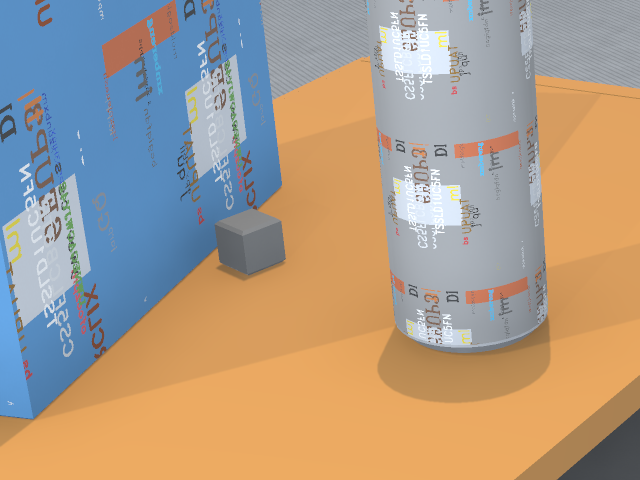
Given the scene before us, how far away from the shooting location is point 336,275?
668 millimetres

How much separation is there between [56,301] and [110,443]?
5.6cm

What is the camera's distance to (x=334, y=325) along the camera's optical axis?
62.8 centimetres

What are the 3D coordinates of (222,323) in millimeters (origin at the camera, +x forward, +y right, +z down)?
(639, -35, 30)

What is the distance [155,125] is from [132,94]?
0.83 inches

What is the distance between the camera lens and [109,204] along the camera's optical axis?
622 millimetres

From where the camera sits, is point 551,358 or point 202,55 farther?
point 202,55

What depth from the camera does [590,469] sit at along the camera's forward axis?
0.752 meters

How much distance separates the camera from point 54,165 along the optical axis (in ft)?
1.926

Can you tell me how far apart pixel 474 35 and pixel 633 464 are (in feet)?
0.884

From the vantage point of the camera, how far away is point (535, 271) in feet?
1.949

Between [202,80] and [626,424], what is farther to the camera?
[626,424]

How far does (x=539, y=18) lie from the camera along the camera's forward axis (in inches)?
171.21

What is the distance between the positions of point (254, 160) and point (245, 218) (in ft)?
0.185

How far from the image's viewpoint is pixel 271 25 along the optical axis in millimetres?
4534

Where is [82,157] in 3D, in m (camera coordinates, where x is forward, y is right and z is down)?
(0.603, -0.080, -0.028)

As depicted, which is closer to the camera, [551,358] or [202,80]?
[551,358]

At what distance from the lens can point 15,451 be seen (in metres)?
0.567

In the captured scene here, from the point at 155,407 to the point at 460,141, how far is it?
132mm

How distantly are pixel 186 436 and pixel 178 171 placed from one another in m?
0.137

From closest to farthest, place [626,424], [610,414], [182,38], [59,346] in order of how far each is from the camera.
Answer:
1. [610,414]
2. [59,346]
3. [182,38]
4. [626,424]

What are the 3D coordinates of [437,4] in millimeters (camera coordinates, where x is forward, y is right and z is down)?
(547, 36, -72)

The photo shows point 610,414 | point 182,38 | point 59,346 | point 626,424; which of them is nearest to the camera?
point 610,414
